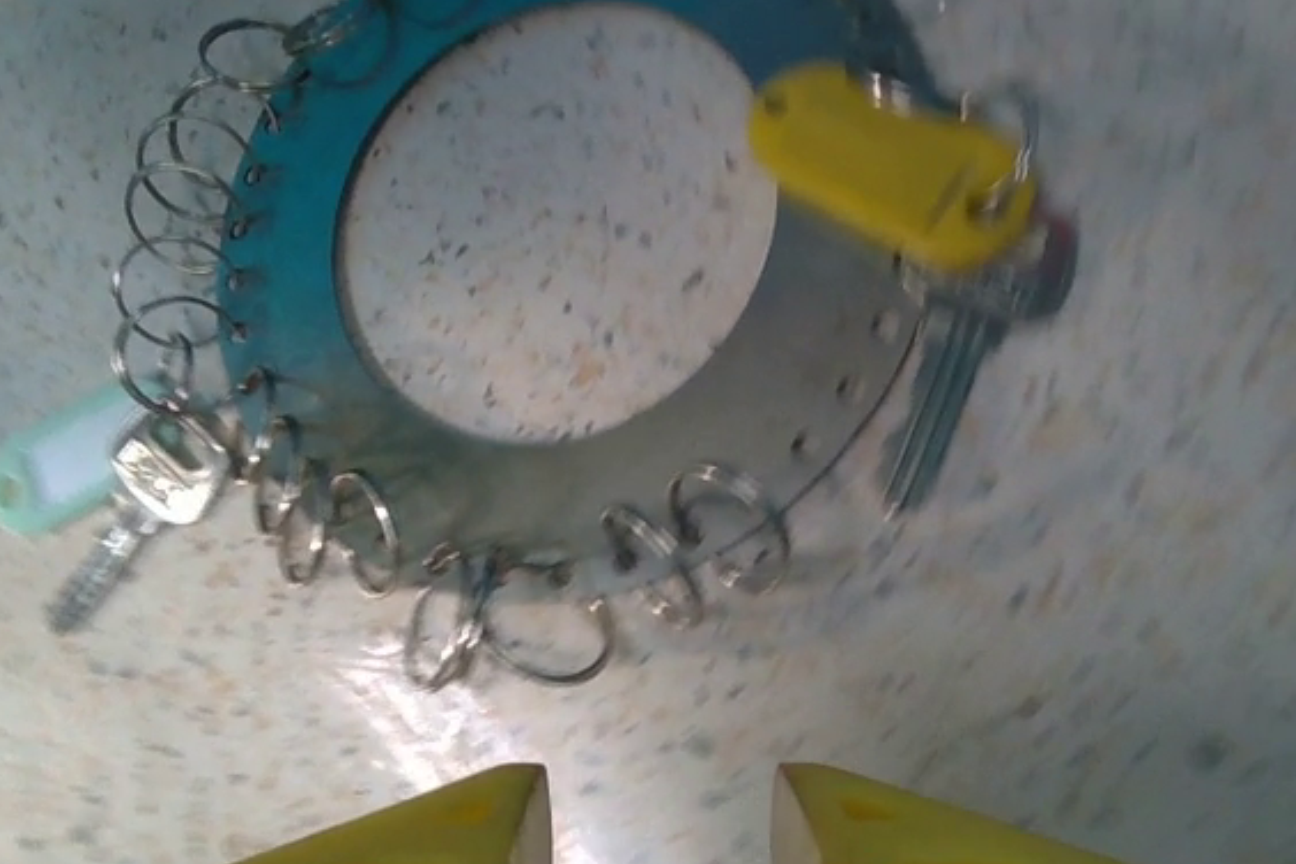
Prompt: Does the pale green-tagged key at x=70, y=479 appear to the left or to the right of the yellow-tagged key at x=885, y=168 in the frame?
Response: Left

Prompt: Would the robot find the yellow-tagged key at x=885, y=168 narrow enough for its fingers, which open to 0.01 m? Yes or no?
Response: No

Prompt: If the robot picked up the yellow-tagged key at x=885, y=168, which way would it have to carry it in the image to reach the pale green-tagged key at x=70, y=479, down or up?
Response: Down

